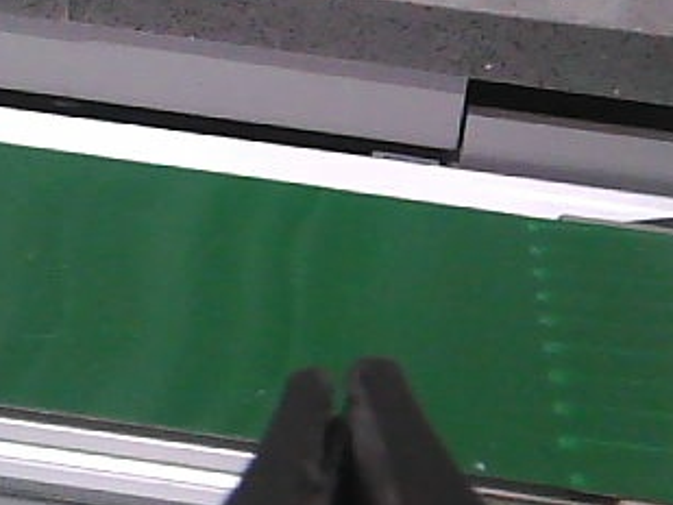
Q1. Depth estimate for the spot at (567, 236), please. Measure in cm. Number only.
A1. 38.6

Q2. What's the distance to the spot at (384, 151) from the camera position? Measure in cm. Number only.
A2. 57.7

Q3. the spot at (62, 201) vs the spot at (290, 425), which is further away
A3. spot at (62, 201)

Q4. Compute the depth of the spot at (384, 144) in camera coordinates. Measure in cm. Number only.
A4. 57.3

